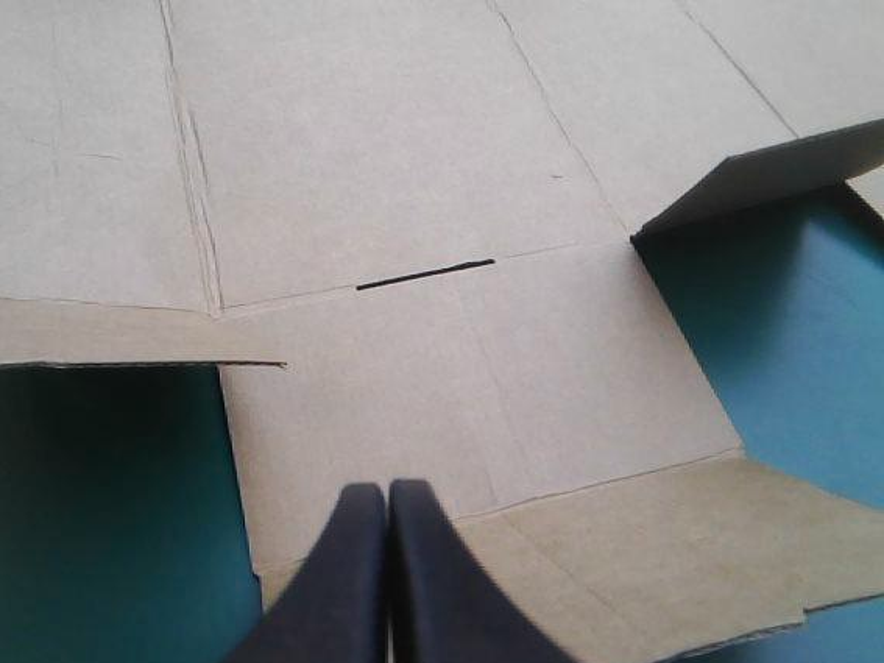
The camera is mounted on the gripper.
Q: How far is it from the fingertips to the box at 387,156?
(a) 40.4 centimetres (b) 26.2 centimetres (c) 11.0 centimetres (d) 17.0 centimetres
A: b
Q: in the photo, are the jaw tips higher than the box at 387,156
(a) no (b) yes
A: a
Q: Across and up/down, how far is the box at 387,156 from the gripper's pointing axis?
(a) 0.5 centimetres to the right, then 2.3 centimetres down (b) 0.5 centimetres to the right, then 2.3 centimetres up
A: b
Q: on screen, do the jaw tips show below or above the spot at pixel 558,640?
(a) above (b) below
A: a
